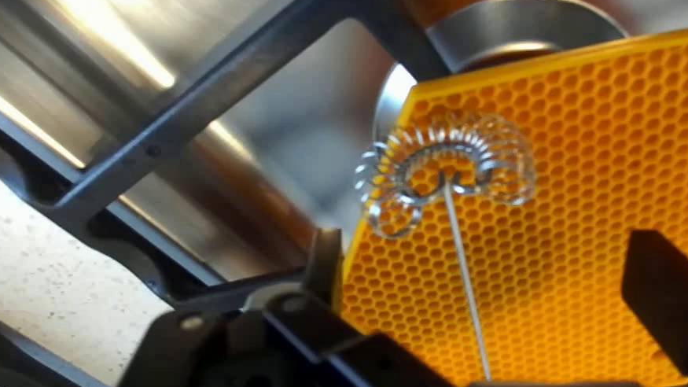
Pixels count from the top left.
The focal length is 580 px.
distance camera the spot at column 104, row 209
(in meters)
0.226 meters.
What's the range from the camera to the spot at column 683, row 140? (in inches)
7.2 inches.
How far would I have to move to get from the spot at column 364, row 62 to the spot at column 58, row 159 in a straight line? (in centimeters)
12.7 centimeters.
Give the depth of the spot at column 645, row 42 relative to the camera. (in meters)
0.166 meters.
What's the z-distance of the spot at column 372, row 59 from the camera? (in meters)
0.250 meters.
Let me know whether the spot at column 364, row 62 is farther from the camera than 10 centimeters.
Yes.
